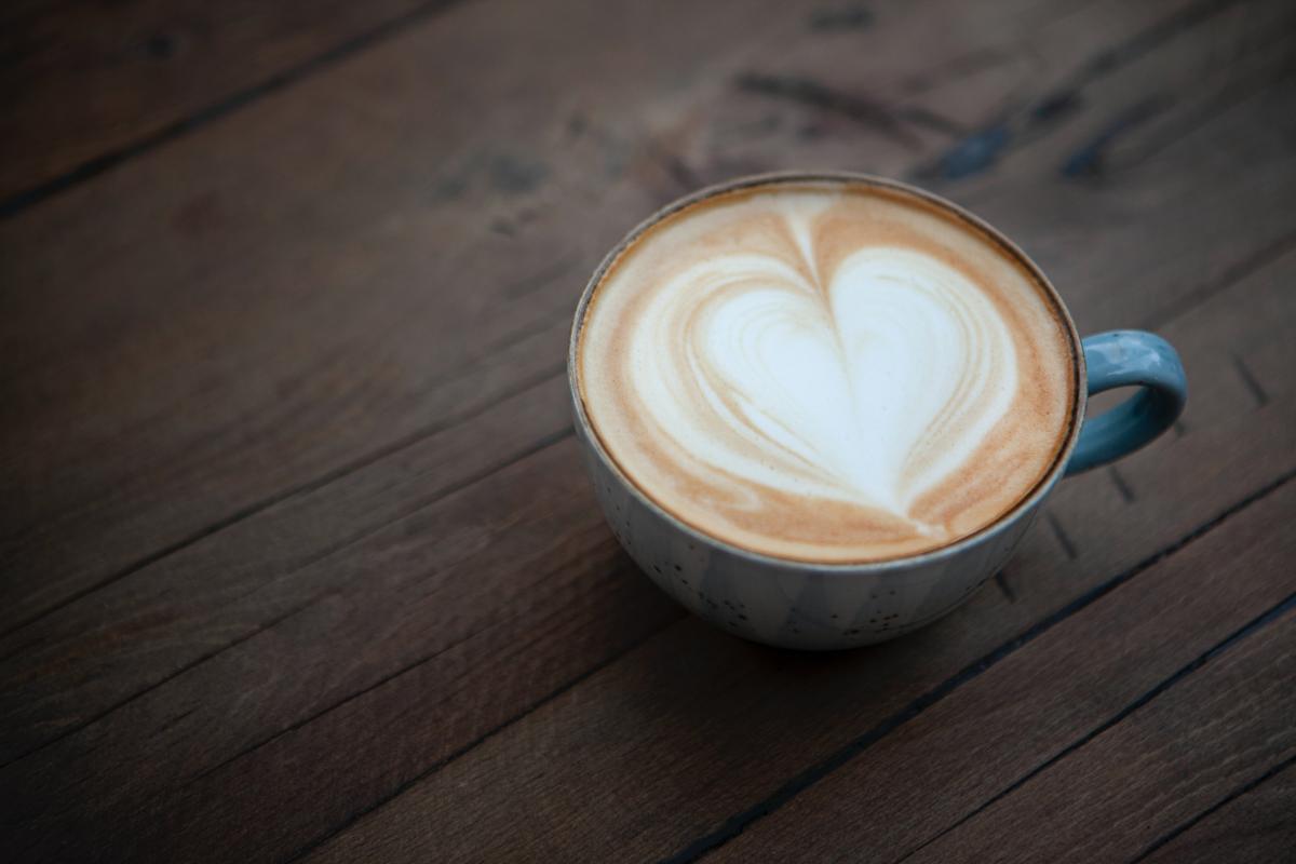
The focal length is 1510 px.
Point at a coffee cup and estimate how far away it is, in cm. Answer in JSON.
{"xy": [837, 406], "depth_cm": 33.5}
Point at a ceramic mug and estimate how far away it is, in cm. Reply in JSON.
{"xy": [879, 583], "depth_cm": 30.7}
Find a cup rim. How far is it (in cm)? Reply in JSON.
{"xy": [866, 564], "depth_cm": 30.4}
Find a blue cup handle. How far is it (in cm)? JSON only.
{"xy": [1135, 409], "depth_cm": 34.9}
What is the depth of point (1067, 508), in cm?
38.9
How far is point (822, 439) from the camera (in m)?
0.329
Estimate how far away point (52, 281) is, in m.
0.440
